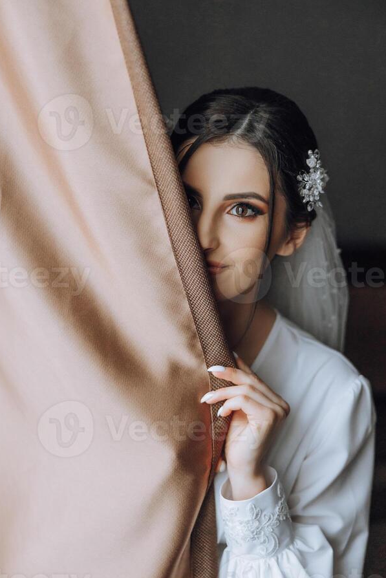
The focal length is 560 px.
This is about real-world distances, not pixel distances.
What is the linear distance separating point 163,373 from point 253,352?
1.36ft

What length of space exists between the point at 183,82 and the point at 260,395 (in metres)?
0.83

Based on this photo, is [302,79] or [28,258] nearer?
[28,258]

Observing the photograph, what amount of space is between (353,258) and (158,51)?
0.68 metres

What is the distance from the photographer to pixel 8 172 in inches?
25.1

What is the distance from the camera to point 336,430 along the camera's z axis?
3.15ft

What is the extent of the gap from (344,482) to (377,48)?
97 centimetres

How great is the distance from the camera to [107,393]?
0.66 meters

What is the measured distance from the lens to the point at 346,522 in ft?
3.07

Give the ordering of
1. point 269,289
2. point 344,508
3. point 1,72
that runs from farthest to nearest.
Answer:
point 269,289 → point 344,508 → point 1,72

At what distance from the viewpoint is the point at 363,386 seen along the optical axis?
3.34 ft

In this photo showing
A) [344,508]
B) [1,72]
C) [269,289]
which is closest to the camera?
[1,72]

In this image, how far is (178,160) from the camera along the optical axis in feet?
3.11

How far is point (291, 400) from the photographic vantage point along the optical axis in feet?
3.35

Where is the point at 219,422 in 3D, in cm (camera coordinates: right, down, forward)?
(4, 18, 75)

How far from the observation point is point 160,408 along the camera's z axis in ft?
2.25

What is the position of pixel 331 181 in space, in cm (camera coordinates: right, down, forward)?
(34, -26, 137)

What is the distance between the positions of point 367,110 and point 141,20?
1.87ft

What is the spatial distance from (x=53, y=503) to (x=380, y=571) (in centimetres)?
70

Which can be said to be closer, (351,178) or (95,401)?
(95,401)

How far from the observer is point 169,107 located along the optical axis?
131 centimetres

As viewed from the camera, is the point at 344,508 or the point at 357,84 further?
the point at 357,84

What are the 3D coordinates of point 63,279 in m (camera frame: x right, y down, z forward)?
(-0.15, -0.01, 0.65)
